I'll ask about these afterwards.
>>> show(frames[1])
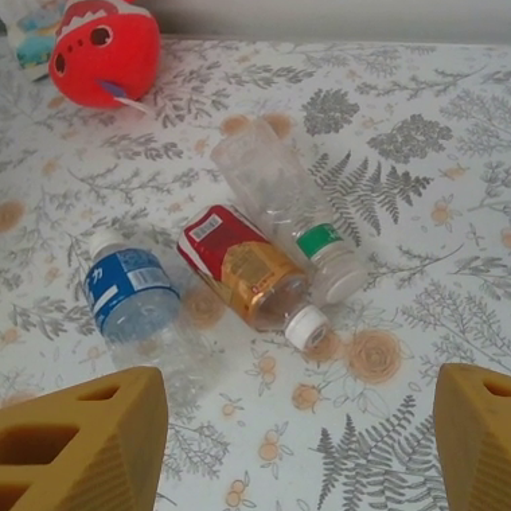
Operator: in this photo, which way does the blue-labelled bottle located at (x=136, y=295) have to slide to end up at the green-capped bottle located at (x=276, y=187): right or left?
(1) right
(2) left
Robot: (1)
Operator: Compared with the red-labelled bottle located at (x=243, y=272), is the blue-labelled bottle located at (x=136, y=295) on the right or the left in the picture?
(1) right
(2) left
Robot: (2)
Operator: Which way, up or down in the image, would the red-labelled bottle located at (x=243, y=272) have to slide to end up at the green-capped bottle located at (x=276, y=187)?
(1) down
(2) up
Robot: (2)
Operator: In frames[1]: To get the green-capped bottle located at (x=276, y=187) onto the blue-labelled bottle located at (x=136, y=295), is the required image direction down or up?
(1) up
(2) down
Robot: (2)
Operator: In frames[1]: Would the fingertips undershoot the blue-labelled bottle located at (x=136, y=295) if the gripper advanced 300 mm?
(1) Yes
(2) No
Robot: (2)
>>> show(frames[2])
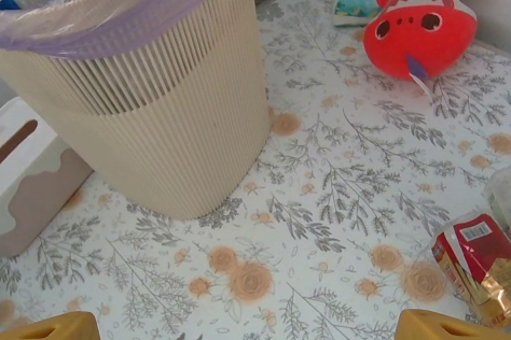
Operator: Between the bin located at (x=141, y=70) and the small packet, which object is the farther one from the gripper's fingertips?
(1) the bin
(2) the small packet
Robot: (2)
